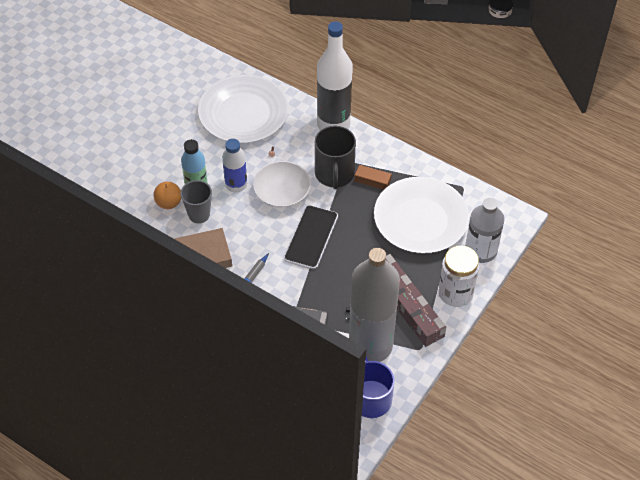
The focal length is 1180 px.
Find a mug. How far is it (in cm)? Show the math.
Location: (335, 166)
Endpoints: (315, 158), (354, 158)
Size in the image = 354 - 315 = 39 px
Actual size ≈ 8.3 cm
Distance from the camera = focal length × actual size / size in the image = 1180 × 8.3 / 39 = 251.1 cm
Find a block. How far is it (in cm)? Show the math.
Location: (372, 177)
Endpoints: (356, 172), (389, 182)
Size in the image = √((389 - 356)² + (182 - 172)²) = 34 px
Actual size ≈ 7.6 cm
Distance from the camera = focal length × actual size / size in the image = 1180 × 7.6 / 34 = 263.8 cm
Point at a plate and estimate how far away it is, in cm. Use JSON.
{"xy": [421, 214], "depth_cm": 251.7}
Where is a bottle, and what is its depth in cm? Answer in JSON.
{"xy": [193, 162], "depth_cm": 244.9}
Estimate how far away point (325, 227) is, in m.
2.491
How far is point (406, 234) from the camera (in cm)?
248.6
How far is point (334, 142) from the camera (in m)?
2.571
